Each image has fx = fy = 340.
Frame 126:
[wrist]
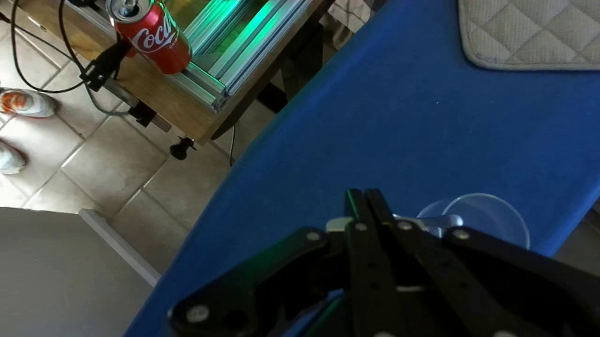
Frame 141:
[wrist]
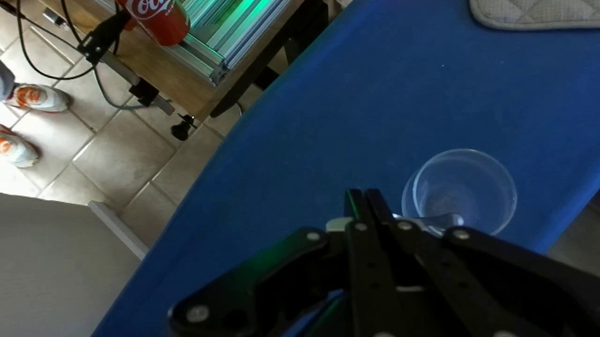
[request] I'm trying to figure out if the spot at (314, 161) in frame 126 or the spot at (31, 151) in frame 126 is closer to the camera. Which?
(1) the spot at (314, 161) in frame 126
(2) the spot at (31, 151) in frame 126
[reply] 1
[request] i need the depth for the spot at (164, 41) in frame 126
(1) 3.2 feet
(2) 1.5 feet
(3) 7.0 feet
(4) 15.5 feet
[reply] 2
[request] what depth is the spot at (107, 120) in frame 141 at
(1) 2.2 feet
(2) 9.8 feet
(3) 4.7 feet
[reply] 3
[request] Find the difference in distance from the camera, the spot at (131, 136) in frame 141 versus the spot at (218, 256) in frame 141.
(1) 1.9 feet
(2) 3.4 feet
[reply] 2
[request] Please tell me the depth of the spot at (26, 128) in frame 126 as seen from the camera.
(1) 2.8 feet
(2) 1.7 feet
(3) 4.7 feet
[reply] 3
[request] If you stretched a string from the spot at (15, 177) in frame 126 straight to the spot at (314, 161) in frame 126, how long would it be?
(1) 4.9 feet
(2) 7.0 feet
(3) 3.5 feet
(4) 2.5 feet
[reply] 1
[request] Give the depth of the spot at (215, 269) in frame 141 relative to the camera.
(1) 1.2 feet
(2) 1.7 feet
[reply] 1
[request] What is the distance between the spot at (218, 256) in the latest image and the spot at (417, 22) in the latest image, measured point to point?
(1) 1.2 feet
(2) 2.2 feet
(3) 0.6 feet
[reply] 1
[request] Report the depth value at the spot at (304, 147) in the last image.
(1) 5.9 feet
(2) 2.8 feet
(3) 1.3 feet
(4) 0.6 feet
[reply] 3
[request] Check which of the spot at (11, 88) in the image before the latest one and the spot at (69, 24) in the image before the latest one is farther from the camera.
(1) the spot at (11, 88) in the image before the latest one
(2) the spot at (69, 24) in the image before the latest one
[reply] 1
